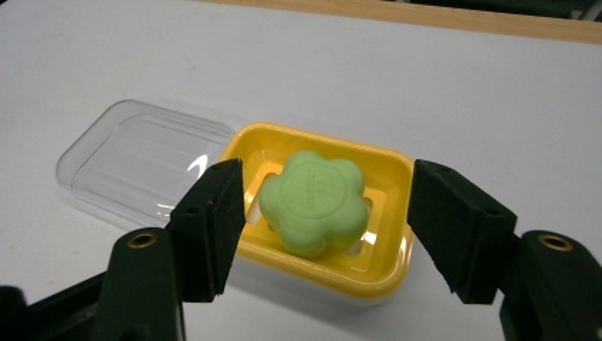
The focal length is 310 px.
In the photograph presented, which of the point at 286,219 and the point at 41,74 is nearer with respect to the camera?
the point at 286,219

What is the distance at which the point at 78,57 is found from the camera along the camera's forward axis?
1.160 feet

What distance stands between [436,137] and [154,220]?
226mm

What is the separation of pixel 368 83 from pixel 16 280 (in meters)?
0.31

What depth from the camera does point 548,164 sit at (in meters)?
0.22

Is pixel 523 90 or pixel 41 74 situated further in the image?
pixel 41 74

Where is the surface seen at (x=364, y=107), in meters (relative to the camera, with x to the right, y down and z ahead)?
(0.056, -0.055, 0.270)

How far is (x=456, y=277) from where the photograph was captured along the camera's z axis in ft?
0.25

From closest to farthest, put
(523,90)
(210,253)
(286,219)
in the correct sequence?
1. (210,253)
2. (286,219)
3. (523,90)

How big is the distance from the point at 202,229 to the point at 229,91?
24.9 cm

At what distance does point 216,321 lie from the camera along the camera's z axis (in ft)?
0.61

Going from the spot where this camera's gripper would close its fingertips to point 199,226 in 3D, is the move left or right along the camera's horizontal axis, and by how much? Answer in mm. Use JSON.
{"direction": "left", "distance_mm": 31}

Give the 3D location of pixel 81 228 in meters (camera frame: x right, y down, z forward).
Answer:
(-0.164, 0.043, 0.229)

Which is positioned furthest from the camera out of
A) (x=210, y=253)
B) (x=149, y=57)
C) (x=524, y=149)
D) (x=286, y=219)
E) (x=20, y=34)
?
(x=20, y=34)

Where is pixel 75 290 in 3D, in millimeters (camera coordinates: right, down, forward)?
(-45, 24, 62)

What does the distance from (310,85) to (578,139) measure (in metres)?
0.22

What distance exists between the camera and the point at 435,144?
24.2cm

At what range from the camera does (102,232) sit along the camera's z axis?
8.88 inches

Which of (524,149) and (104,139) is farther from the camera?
(104,139)

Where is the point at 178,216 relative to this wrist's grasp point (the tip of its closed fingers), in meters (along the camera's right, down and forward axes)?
(-0.036, 0.004, -0.043)

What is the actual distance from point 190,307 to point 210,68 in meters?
0.23

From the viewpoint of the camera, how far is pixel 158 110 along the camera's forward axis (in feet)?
0.95

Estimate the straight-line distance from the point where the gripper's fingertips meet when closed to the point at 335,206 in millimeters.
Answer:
59

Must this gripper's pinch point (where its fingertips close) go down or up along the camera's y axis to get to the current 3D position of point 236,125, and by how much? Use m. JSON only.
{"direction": "up", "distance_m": 0.046}

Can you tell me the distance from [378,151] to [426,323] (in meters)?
0.10

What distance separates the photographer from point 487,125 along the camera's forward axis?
0.810 ft

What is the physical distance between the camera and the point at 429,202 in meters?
0.09
